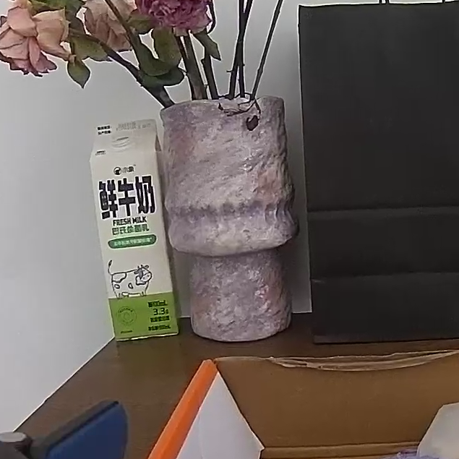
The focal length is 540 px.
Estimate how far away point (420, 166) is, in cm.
49.0
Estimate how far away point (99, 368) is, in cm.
50.3
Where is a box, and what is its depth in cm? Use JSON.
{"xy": [125, 157], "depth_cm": 53.2}
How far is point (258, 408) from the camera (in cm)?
32.6
